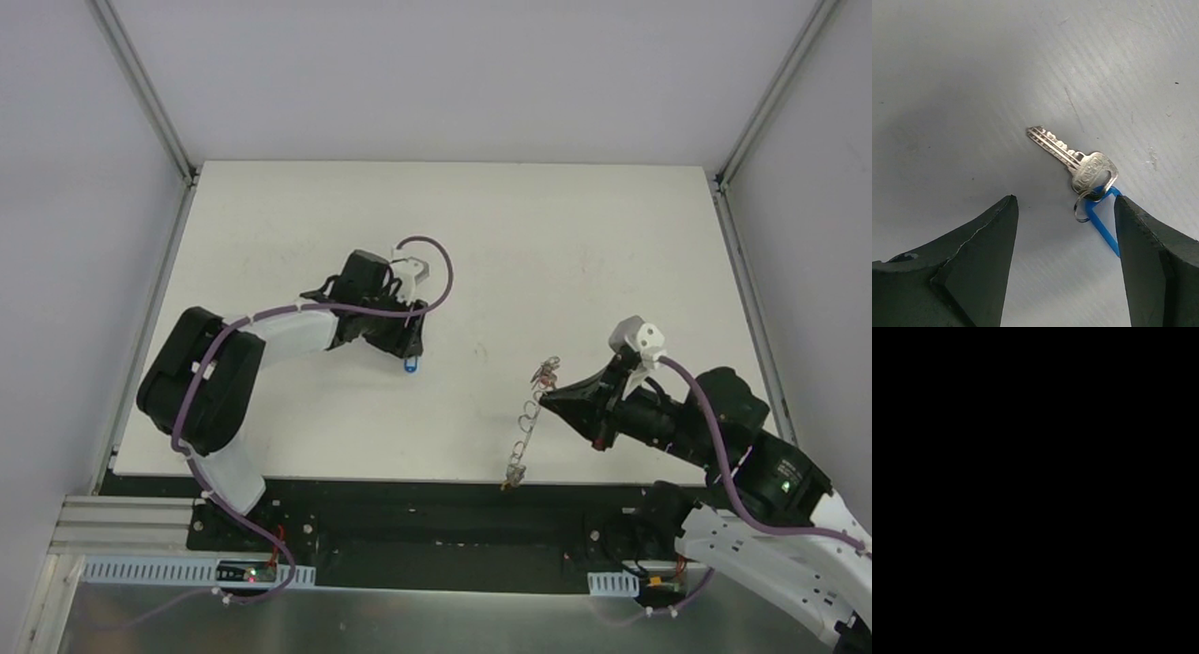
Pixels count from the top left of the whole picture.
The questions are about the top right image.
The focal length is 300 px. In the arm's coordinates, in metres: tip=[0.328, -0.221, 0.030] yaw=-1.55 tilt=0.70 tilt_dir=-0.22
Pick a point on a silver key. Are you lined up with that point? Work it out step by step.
Silver key: pixel (1071, 157)
Spot straight below the gripper: (1063, 195)
Error right in the picture ≈ 0.003 m
Error up in the picture ≈ 0.022 m
Picture right, in the arm's axes = (cos(yaw), sin(yaw)) = (cos(-1.55), sin(-1.55)) = (0.021, -1.000)
Picture up, in the arm's axes = (-sin(yaw), cos(yaw)) = (1.000, 0.021)
Move = error right × picture right + error up × picture up = 0.003 × (0.021, -1.000) + 0.022 × (1.000, 0.021) = (0.022, -0.003) m
Target = tip + move = (0.328, -0.221) + (0.022, -0.003) = (0.350, -0.224) m
Length of the move = √(0.022² + (-0.003)²) = 0.022 m
Lined up (within 0.02 m)? 0.022 ≥ 0.02, so no
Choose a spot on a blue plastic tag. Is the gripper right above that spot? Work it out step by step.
Blue plastic tag: pixel (1098, 222)
Spot straight below the gripper: (1063, 195)
Error right in the picture ≈ 0.020 m
Error up in the picture ≈ -0.016 m
Picture right, in the arm's axes = (cos(yaw), sin(yaw)) = (cos(-1.55), sin(-1.55)) = (0.021, -1.000)
Picture up, in the arm's axes = (-sin(yaw), cos(yaw)) = (1.000, 0.021)
Move = error right × picture right + error up × picture up = 0.020 × (0.021, -1.000) + (-0.016) × (1.000, 0.021) = (-0.016, -0.020) m
Target = tip + move = (0.328, -0.221) + (-0.016, -0.020) = (0.312, -0.241) m
Length of the move = √((-0.016)² + (-0.020)²) = 0.026 m
Lined up (within 0.02 m)? 0.026 ≥ 0.02, so no
